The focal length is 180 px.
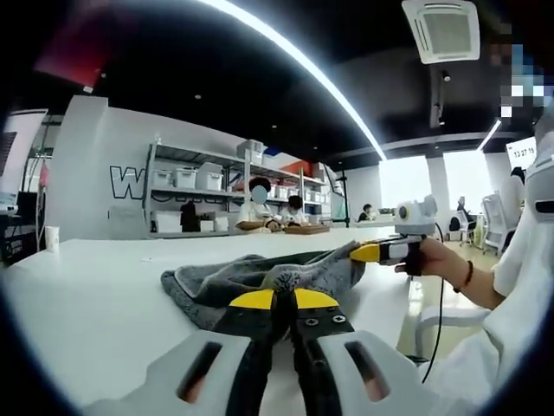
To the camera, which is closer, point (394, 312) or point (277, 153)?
point (394, 312)

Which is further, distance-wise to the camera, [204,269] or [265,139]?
[265,139]

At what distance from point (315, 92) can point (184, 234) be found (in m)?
2.87

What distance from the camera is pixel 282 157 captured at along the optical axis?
4.68 metres

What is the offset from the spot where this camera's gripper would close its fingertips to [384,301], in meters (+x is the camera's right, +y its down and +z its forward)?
(0.149, 0.080, 0.077)

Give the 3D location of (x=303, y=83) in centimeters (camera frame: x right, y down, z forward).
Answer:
(35.2, -187.8, 230.4)

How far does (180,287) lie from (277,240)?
0.82 m

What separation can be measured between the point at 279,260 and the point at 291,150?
4.61m

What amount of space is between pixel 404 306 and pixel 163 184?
2490 mm

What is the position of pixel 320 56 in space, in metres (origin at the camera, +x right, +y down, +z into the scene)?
(0.539, -2.003, 1.776)

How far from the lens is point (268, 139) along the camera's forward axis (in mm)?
3939

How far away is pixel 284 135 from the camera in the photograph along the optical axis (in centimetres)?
386.5

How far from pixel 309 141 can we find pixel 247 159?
211.1cm

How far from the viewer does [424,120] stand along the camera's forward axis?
287.6 cm

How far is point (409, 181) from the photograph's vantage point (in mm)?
4625

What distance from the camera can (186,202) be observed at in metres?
2.65

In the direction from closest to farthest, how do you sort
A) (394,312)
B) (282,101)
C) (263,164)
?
(394,312) < (282,101) < (263,164)

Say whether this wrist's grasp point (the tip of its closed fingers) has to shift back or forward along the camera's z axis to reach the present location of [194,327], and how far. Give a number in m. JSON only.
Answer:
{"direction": "forward", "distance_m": 0.031}

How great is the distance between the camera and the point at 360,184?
570.0 centimetres

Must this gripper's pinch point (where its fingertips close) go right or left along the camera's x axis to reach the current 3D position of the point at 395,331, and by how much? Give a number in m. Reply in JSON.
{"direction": "right", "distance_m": 0.120}

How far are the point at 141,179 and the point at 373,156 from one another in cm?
602.2

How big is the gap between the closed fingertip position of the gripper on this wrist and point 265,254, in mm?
506

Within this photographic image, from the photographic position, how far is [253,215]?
6.059ft

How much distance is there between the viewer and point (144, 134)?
2.08 m

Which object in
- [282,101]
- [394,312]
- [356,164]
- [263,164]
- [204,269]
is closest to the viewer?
[394,312]

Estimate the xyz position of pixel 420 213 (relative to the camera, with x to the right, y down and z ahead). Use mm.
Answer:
(240, 10, 247)

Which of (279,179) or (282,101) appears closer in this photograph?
(282,101)
